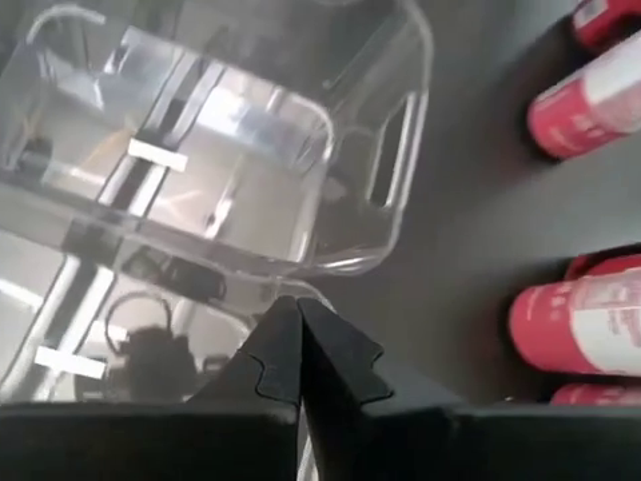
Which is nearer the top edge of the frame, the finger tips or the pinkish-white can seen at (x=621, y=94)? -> the pinkish-white can seen at (x=621, y=94)
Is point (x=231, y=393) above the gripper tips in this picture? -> no
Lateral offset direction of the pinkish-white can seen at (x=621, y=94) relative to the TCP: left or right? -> right
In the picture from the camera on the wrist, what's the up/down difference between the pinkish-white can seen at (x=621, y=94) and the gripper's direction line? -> 0.053 meters up
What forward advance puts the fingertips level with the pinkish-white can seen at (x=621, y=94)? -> approximately 0.233 meters
